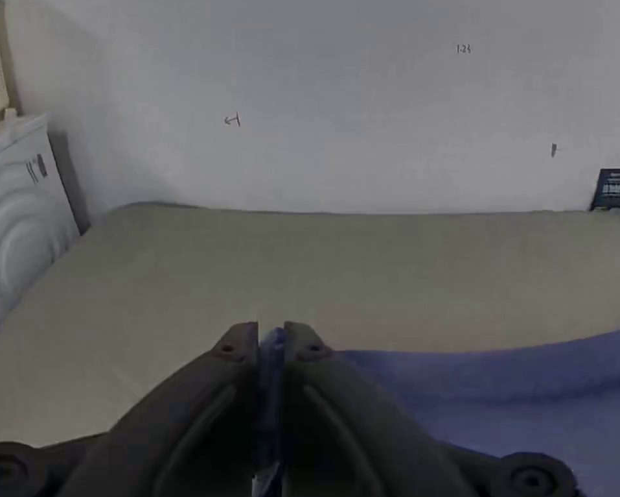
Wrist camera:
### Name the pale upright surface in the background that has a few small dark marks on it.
A wall

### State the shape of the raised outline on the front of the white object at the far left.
Round

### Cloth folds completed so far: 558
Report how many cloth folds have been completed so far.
558 cloth folds have been completed so far.

### Please identify which of the spot at pixel [198, 401] and the spot at pixel [15, 383] is nearest the camera.
The spot at pixel [198, 401]

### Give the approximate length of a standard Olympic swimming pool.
50 metres

### How far off is the olive-green sheet at [357, 267] from whoever took this picture? (Unit: cm)
85.9 cm

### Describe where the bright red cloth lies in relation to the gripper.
The cloth at the gripper and to its right is blue, not red.

### Depth to the spot at pixel [55, 209], please. (Unit: cm)
97.7 cm

